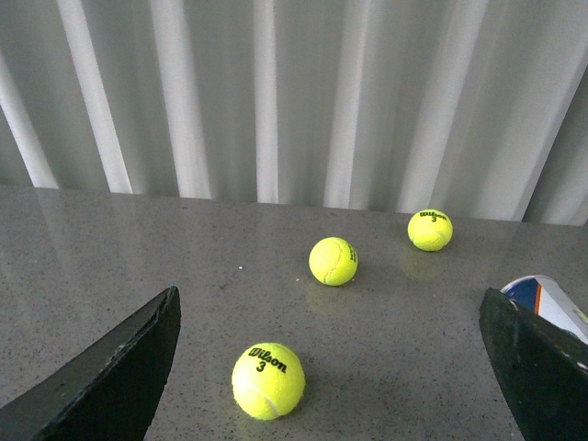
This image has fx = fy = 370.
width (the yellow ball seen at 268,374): 0.066 m.
